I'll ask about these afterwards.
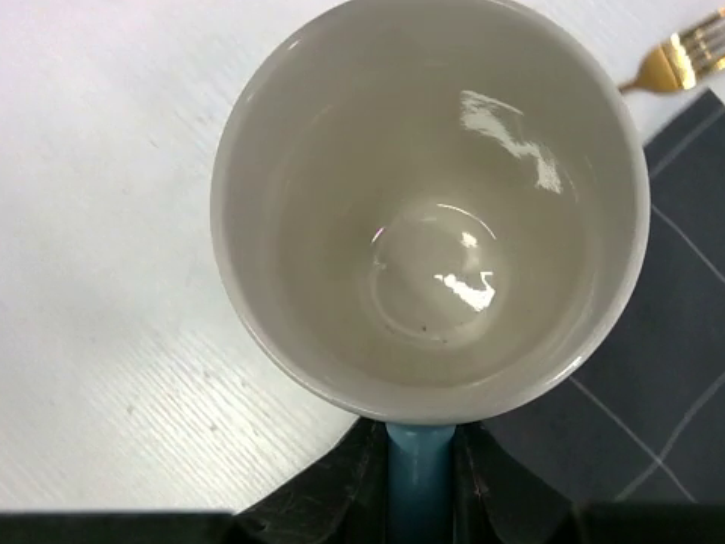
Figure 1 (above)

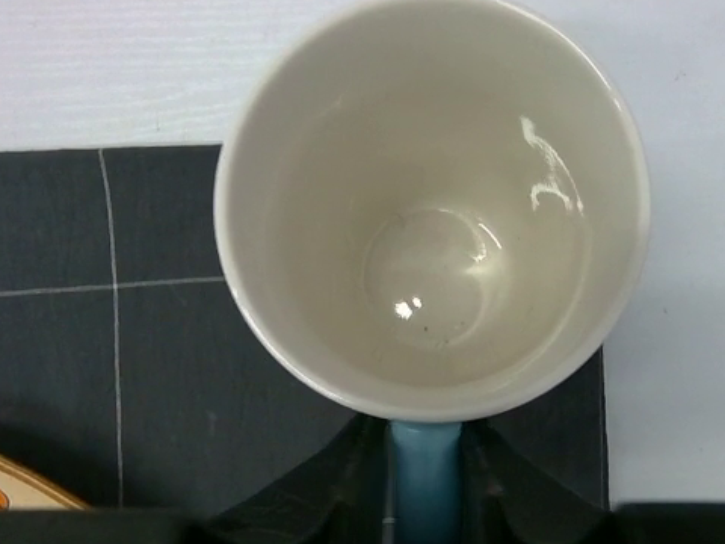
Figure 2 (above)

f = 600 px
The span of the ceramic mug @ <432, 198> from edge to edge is 0.077 m.
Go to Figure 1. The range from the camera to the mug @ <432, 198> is 0.158 m.
